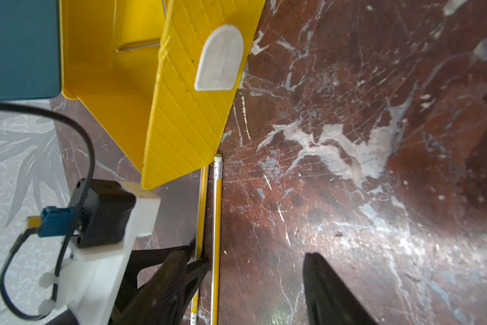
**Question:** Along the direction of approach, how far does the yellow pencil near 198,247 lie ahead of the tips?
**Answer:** I'd say 10 cm.

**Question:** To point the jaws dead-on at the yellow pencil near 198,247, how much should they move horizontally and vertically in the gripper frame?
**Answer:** Go 5 cm left and 12 cm down.

